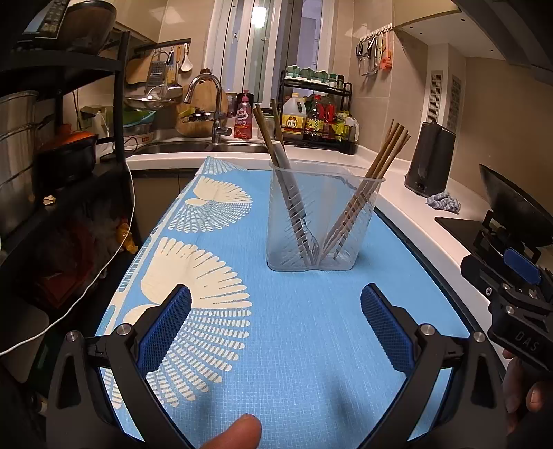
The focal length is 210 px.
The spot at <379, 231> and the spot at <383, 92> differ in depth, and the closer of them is the spot at <379, 231>.
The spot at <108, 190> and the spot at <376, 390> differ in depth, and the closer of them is the spot at <376, 390>.
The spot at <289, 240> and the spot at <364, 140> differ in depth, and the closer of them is the spot at <289, 240>.
